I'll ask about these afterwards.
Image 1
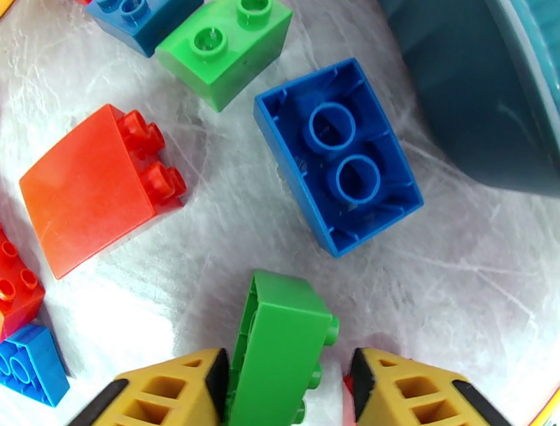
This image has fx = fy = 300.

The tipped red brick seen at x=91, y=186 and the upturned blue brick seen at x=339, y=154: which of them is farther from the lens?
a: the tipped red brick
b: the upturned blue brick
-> b: the upturned blue brick
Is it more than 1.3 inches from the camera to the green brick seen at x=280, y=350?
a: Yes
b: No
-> a: Yes
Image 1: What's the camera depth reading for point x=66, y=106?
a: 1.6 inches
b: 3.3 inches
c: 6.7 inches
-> b: 3.3 inches
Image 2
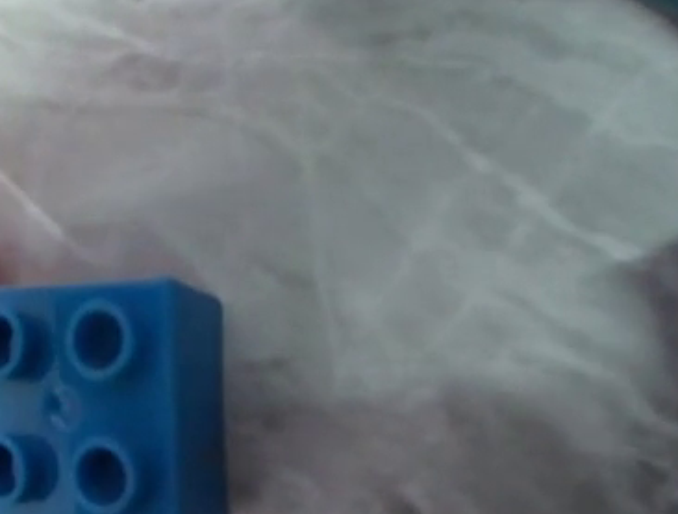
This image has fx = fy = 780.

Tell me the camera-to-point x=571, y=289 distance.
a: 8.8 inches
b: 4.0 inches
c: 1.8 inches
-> b: 4.0 inches
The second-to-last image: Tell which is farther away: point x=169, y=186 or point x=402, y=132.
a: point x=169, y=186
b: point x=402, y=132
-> b: point x=402, y=132
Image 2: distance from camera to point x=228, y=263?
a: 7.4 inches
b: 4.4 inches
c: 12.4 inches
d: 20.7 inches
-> b: 4.4 inches
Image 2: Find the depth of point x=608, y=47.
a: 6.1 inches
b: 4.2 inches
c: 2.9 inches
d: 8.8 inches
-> b: 4.2 inches
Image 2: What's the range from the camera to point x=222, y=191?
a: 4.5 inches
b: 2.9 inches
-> a: 4.5 inches
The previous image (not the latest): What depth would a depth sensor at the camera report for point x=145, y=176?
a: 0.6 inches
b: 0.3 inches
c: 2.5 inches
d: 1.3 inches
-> c: 2.5 inches
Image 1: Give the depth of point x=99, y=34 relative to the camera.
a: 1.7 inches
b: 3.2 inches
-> b: 3.2 inches
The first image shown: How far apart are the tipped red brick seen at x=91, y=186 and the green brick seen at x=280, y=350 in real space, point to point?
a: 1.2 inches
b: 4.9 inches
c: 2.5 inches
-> c: 2.5 inches
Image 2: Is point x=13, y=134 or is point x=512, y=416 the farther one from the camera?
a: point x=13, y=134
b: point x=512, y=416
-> a: point x=13, y=134
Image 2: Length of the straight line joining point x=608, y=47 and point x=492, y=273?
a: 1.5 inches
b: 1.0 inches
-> a: 1.5 inches
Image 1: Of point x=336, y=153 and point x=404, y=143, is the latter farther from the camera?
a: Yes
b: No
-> a: Yes
